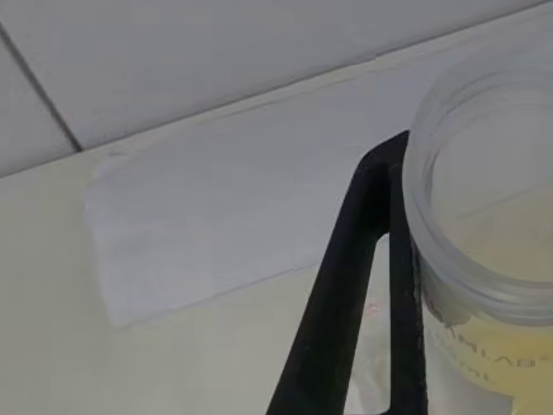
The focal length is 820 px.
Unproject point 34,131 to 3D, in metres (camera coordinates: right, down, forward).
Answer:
(-0.119, -0.039, 0.451)

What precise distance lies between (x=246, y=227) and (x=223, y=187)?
28 millimetres

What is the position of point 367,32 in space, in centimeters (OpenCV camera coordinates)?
(5.1, -9.6, 44.7)

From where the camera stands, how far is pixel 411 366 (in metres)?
0.085

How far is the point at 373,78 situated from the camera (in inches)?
17.58

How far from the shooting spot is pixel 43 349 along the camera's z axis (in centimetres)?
39.8

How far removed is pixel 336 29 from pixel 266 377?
0.189 m

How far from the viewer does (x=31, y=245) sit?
0.436 m

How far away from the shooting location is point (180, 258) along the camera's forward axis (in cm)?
40.6

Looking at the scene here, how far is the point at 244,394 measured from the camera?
1.184 ft

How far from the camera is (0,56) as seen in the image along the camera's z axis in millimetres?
412

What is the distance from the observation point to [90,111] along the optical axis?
1.472ft

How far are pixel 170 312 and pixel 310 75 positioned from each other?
15.6 cm

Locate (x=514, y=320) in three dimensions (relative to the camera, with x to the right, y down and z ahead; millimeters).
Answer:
(29, 14, 98)

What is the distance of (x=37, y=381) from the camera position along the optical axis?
0.390 m

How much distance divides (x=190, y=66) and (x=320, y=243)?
0.391ft
